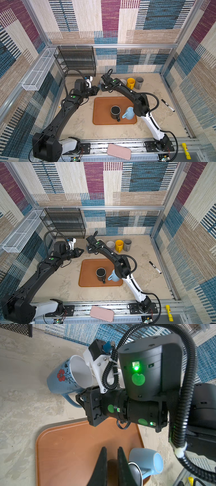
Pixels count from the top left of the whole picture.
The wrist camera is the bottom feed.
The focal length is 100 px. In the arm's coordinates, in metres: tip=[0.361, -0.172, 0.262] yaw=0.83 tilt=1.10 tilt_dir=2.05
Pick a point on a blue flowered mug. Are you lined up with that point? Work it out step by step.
Blue flowered mug: pixel (64, 381)
Going straight down, the gripper lands at: (66, 456)
Gap right in the image ≈ -0.059 m
Gap up in the image ≈ 0.137 m
Image right, in the arm's axes = (cos(yaw), sin(yaw)) = (cos(0.83), sin(0.83)) = (0.675, 0.738)
Image up, in the arm's axes = (-sin(yaw), cos(yaw)) = (-0.738, 0.675)
Move = gap right × image right + gap up × image up = -0.059 × (0.675, 0.738) + 0.137 × (-0.738, 0.675) = (-0.141, 0.049) m
Goal = tip + move = (0.361, -0.172) + (-0.141, 0.049) = (0.220, -0.123) m
Distance to move = √((-0.141)² + 0.049²) = 0.149 m
Lined up (within 0.02 m)? 0.149 ≥ 0.02, so no
